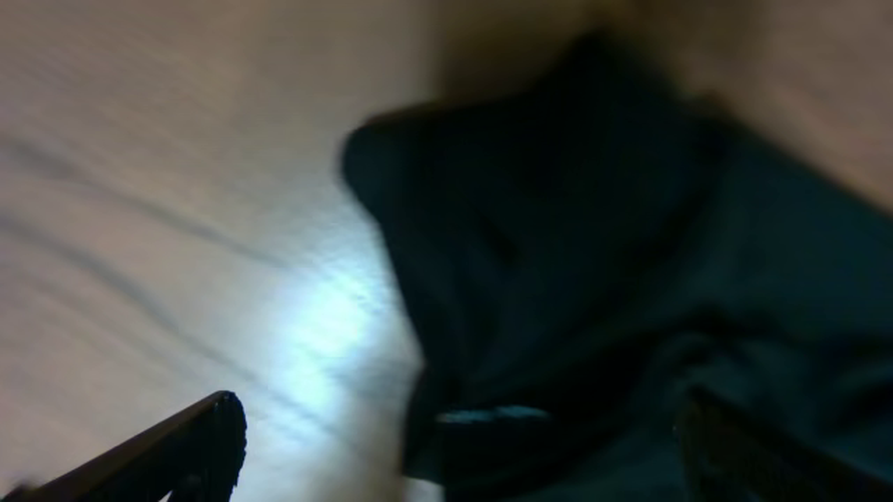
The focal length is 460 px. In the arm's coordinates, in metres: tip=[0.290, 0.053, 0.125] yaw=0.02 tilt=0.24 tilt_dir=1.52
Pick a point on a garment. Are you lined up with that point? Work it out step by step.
Garment: pixel (634, 262)
Going straight down, the gripper lands at: (443, 258)
Gap right in the picture ≈ 0.097 m
Gap up in the picture ≈ -0.002 m
Picture right, in the arm's axes = (cos(yaw), sin(yaw)) = (cos(0.02), sin(0.02)) = (1.000, 0.020)
Picture up, in the arm's axes = (-sin(yaw), cos(yaw)) = (-0.020, 1.000)
Move = gap right × picture right + gap up × picture up = 0.097 × (1.000, 0.020) + (-0.002) × (-0.020, 1.000) = (0.097, 0.000) m
New position = tip + move = (0.290, 0.053) + (0.097, 0.000) = (0.387, 0.053) m
Length of the move = √(0.097² + 0.000²) = 0.097 m
Lined up (within 0.02 m)? 0.097 ≥ 0.02, so no
